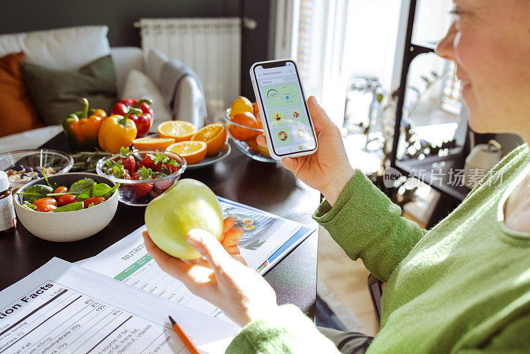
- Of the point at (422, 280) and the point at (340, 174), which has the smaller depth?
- the point at (422, 280)
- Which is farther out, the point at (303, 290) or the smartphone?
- the smartphone
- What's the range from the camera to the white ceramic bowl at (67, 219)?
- 0.923 meters
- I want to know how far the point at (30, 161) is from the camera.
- 1.155 meters
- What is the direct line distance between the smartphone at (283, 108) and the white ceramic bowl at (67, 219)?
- 0.378 meters
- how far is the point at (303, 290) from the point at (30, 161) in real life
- 0.586 meters
